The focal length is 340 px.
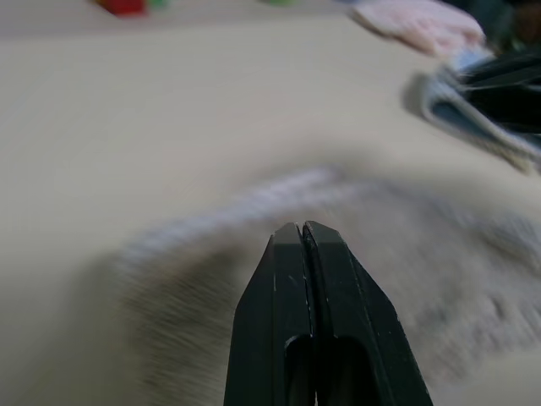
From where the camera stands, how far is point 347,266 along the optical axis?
7.2cm

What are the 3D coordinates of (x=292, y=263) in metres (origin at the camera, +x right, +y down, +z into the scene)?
(0.005, 0.013, 0.073)

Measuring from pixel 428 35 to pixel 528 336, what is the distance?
0.47 m

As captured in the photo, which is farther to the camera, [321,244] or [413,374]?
[321,244]

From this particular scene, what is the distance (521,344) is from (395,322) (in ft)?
0.48

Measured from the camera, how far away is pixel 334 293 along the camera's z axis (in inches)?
2.57

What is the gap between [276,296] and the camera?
0.214 feet

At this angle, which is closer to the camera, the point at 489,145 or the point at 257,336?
the point at 257,336

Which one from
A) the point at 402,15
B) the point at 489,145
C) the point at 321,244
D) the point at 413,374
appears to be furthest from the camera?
the point at 402,15

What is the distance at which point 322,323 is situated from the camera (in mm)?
63

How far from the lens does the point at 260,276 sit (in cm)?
7.2

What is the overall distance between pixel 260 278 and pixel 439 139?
0.29 meters

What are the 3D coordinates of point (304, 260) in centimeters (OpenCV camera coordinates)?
(0.8, 1.3, 7.6)

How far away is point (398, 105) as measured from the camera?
1.126 ft

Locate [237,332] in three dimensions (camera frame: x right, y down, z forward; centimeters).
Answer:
(-0.6, 2.3, 6.1)

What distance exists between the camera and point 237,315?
0.06 meters

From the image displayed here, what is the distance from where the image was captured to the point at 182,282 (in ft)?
0.38

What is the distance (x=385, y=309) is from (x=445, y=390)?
10.6 cm

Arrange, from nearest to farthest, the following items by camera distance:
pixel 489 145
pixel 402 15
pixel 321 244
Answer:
1. pixel 321 244
2. pixel 489 145
3. pixel 402 15

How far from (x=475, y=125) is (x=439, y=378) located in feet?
0.84

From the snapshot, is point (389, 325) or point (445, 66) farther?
point (445, 66)

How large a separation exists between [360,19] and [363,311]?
1.973 feet

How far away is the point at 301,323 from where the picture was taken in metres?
0.06
